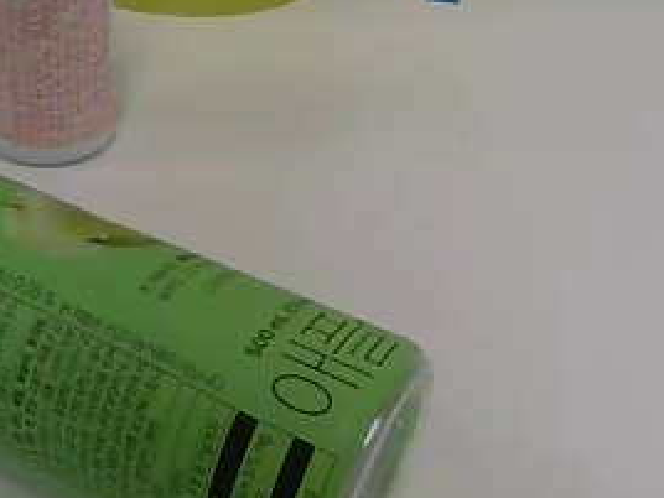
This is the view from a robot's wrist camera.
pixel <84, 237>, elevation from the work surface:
6 centimeters.
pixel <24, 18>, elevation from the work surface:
6 centimeters.
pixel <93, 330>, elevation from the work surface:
6 centimeters.
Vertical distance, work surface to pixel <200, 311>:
6 centimeters.
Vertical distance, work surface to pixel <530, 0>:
0 centimeters.
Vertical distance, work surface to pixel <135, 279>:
6 centimeters.
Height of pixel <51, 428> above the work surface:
4 centimeters.
